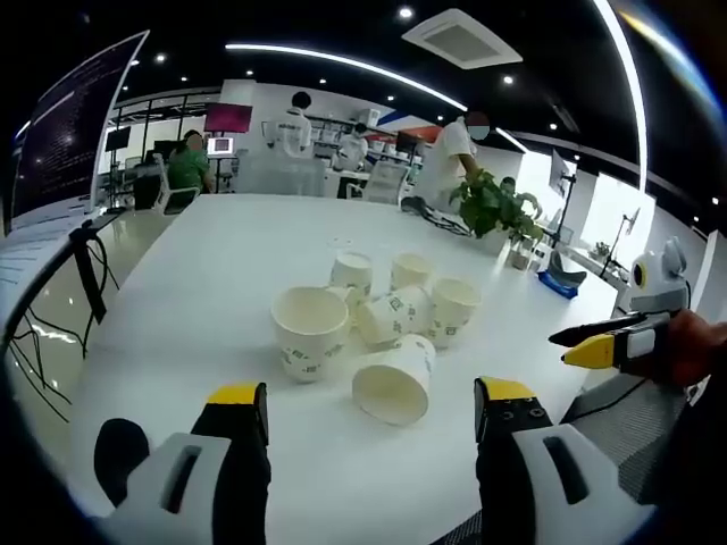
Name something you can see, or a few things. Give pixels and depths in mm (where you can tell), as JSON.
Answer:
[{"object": "upright cup", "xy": [309, 329]}, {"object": "large screen", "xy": [68, 125]}, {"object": "tipped cup", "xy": [395, 380], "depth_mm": 199}, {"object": "white table", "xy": [170, 307], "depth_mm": 263}, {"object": "potted plant", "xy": [494, 210], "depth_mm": 750}]

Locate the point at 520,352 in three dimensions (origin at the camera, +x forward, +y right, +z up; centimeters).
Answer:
(33.8, 26.0, -14.0)

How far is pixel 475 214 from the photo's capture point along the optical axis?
32.22 inches

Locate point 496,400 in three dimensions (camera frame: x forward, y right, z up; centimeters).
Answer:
(7.6, 5.1, -5.1)

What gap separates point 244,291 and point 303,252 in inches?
7.60

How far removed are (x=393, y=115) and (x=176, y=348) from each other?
20.693 ft

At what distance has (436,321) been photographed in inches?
12.13

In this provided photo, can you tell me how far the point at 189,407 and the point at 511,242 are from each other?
1.057 meters

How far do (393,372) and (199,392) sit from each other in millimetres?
199

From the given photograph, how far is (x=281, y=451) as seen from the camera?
0.507 ft

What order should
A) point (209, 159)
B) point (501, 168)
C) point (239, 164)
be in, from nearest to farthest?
point (239, 164) → point (209, 159) → point (501, 168)

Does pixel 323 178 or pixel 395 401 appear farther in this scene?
pixel 323 178

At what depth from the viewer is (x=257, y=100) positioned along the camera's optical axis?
3.480 m

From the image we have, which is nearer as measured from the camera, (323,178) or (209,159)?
(323,178)

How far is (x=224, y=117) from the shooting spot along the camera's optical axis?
1.939 m

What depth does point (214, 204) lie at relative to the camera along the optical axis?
2.458 feet

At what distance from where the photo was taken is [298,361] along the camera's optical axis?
208mm

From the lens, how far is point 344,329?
0.223 metres
